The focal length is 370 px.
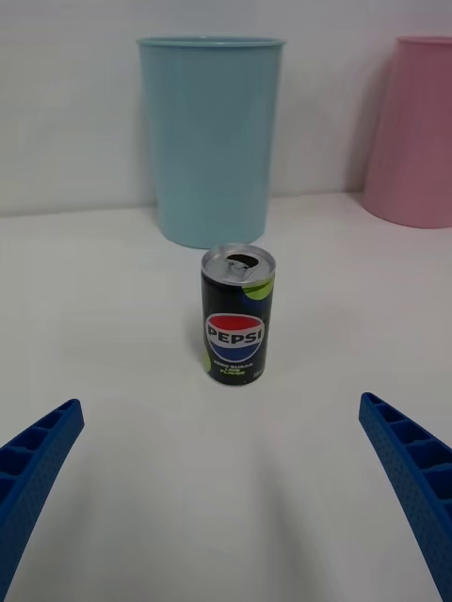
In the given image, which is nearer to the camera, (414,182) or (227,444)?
(227,444)

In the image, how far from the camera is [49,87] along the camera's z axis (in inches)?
18.60

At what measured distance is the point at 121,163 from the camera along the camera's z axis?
1.777 ft

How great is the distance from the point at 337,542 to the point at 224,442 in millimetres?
89

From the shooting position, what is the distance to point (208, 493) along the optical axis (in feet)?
0.749

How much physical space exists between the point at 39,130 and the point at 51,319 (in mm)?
295

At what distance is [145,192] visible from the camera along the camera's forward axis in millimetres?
572

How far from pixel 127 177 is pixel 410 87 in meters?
0.396

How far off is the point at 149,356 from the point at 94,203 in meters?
0.346

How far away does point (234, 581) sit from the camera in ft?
0.628

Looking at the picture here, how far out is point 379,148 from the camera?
20.68 inches

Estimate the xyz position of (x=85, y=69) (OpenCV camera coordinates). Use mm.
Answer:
(-178, -298, 467)

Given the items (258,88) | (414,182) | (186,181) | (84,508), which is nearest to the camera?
(84,508)

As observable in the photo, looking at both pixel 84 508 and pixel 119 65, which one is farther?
pixel 119 65

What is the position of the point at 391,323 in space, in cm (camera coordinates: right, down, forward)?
(16.1, 2.0, 35.7)

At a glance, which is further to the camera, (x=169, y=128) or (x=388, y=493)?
(x=169, y=128)

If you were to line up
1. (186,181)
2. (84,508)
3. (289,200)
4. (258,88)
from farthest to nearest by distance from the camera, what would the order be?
(289,200) > (186,181) > (258,88) > (84,508)

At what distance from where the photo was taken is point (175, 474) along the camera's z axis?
0.238 metres

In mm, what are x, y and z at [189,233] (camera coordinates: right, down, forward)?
(-44, -88, 470)

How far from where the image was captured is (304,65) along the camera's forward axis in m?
0.505

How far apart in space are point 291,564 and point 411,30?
2.073 feet

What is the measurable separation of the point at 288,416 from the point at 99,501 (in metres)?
0.138

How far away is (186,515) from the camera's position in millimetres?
218
